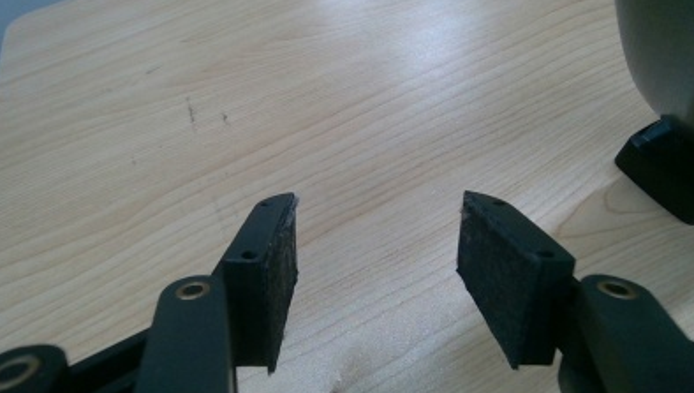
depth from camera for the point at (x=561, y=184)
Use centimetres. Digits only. 18.4
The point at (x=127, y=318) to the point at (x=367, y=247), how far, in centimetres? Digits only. 11.6
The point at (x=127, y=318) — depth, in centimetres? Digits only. 17.3
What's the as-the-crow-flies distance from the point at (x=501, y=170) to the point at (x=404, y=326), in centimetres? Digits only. 9.4
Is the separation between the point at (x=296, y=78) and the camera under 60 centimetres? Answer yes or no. Yes
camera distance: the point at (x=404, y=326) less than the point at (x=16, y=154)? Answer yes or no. Yes
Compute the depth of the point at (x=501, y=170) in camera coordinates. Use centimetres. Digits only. 19.4
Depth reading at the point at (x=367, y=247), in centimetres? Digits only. 17.8
